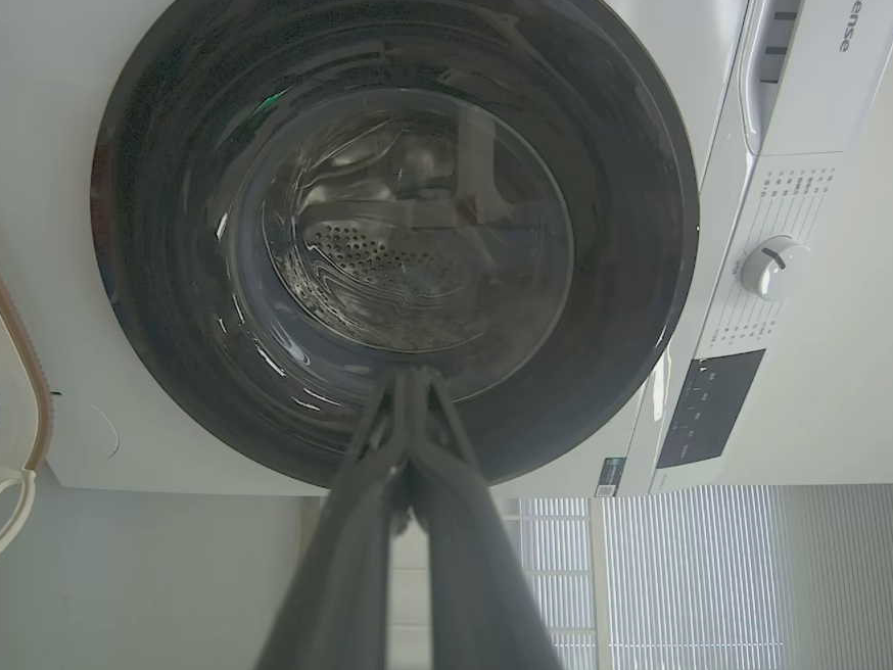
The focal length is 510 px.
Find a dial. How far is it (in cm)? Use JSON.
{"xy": [772, 274], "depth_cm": 45.0}
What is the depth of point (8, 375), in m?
0.444
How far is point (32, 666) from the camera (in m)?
0.610
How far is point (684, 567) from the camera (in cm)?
169.8
